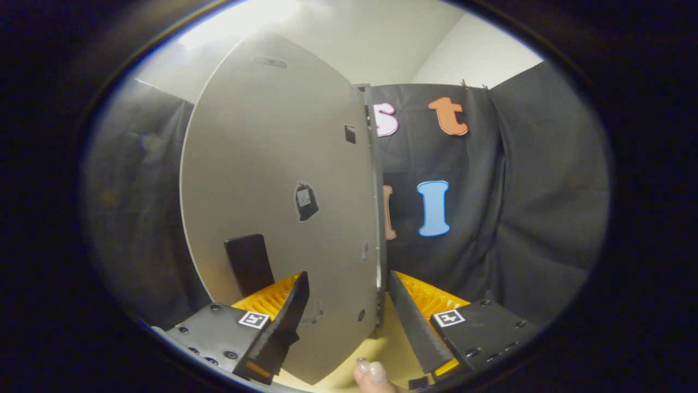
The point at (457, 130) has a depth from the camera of 68cm.
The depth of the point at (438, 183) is 75cm.
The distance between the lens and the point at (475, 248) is 73cm.
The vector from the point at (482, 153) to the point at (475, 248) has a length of 54cm.
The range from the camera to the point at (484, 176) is 66cm.
